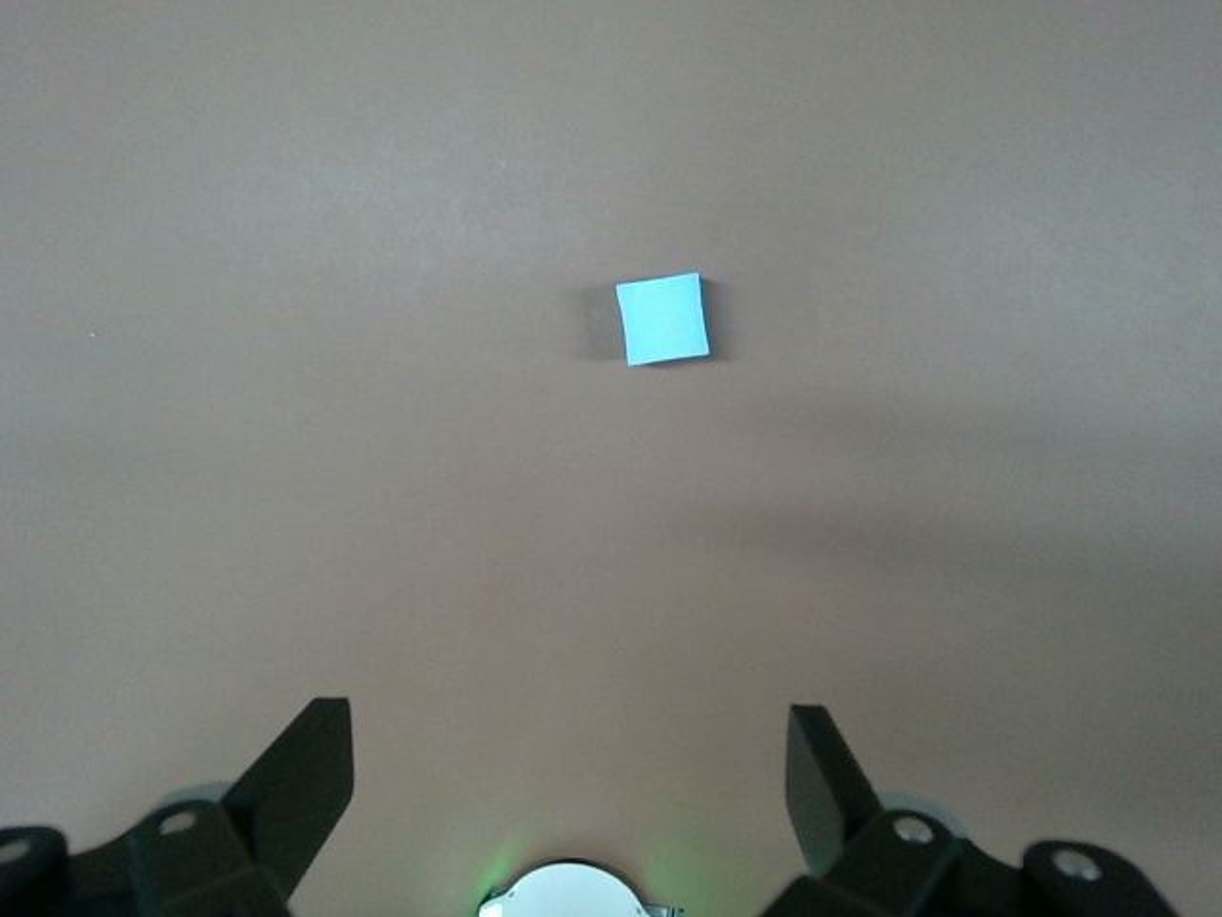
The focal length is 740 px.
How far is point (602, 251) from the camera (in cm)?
59.5
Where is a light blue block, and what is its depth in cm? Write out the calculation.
Pixel: (661, 319)
Endpoints: (657, 279), (670, 362)
Size in the image = √((670 − 657)² + (362 − 279)²) = 84 px
Actual size ≈ 6.2 cm
Depth = focal length × actual size / size in the image = 740 × 6.2 / 84 = 54.6 cm
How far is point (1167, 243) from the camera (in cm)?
56.8
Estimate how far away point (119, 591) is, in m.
0.683
